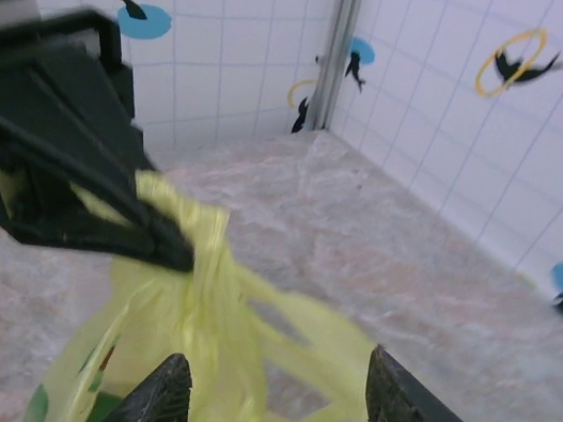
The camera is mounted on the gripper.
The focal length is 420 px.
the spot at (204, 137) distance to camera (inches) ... 32
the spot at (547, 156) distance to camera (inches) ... 22
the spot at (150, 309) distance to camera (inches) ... 6
